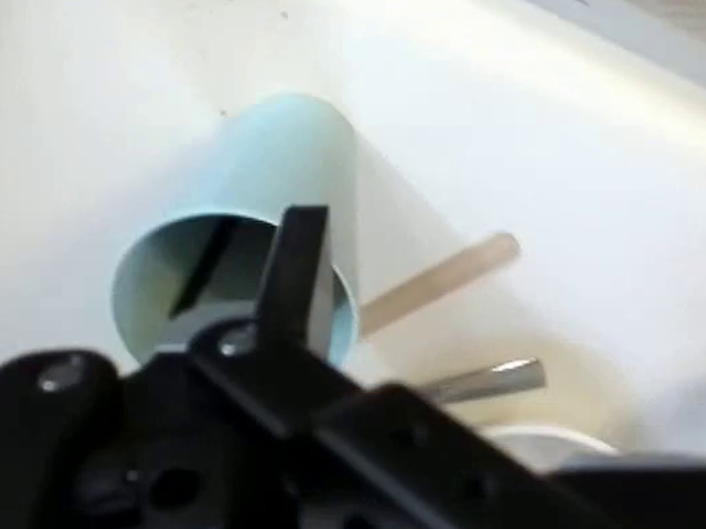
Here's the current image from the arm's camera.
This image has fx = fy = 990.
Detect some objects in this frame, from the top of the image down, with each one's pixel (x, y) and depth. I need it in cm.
1. light blue cup: [279, 152], 38.3 cm
2. metal utensil: [519, 374], 51.0 cm

